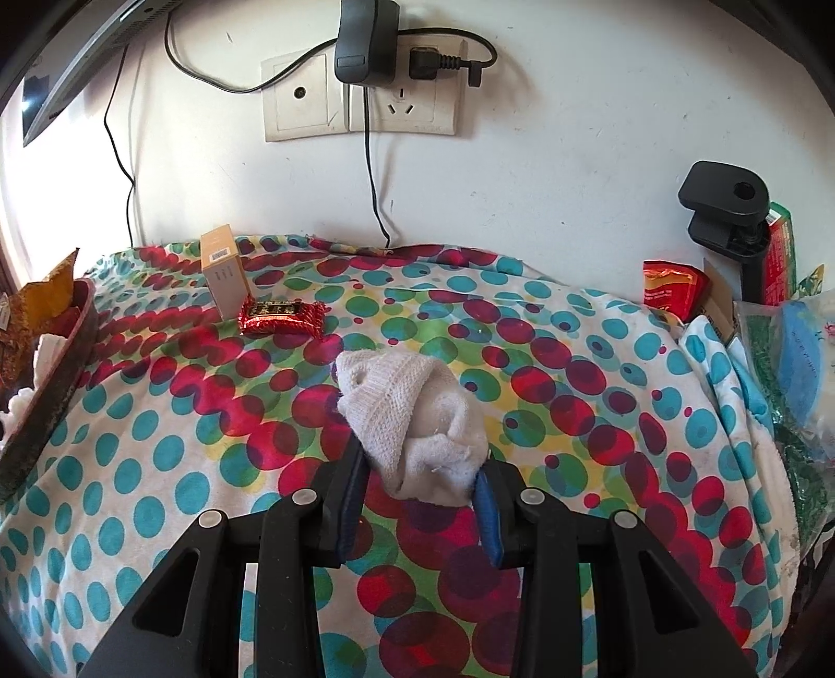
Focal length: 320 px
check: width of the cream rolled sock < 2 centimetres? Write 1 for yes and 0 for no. 0
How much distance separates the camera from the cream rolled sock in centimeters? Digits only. 10.1
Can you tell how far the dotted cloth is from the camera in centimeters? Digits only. 12.9
